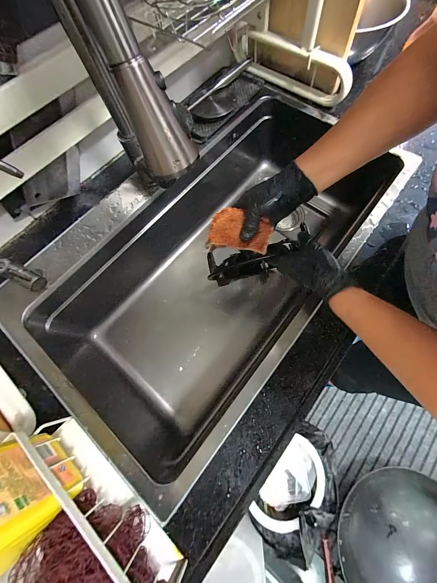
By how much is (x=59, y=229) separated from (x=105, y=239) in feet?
0.39

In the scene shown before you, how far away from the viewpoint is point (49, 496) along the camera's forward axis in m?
0.28

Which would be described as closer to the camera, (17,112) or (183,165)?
(183,165)

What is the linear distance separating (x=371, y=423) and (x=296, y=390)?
882mm

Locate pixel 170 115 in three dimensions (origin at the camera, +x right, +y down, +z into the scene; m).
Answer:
(-0.041, -0.155, 0.204)

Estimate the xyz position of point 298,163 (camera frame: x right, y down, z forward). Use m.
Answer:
(0.115, -0.185, 0.330)

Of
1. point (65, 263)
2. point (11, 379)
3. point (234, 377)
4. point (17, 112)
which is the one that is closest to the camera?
point (17, 112)

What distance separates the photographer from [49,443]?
330 mm

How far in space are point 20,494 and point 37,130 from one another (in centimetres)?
45.9

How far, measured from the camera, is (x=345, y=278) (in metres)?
0.41

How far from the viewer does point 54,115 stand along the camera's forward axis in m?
0.38

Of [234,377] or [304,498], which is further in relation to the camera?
[304,498]

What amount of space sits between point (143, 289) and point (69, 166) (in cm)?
31.0

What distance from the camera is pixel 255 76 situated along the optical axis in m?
0.55

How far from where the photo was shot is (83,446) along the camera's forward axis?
1.252ft

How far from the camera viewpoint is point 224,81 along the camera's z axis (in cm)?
53.2

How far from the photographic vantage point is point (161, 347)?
2.100ft

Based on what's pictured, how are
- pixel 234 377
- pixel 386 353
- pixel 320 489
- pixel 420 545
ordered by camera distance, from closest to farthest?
pixel 386 353, pixel 234 377, pixel 320 489, pixel 420 545

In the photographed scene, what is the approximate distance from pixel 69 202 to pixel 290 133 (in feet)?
1.96

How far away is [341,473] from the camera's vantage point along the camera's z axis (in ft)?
3.14

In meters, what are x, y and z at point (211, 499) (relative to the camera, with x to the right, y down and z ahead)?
(-0.006, 0.262, 0.355)

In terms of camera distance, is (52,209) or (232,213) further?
(52,209)

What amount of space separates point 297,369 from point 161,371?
340 mm
